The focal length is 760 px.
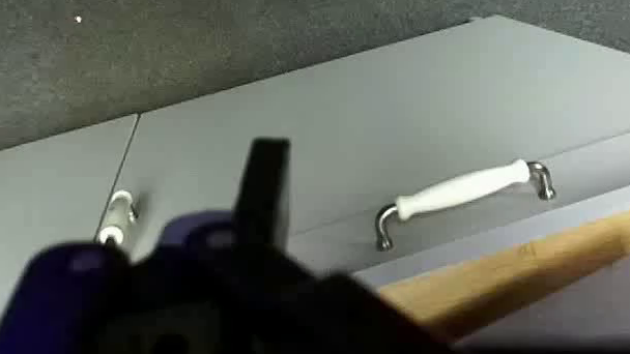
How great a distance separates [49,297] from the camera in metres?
0.109

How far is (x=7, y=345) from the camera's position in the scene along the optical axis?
0.101 meters

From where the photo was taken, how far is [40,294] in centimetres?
11.0

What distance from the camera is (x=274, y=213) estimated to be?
5.53 inches

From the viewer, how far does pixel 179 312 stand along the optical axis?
11.4 cm

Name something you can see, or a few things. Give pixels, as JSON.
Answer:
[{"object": "white-handled cupboard", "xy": [460, 187]}]
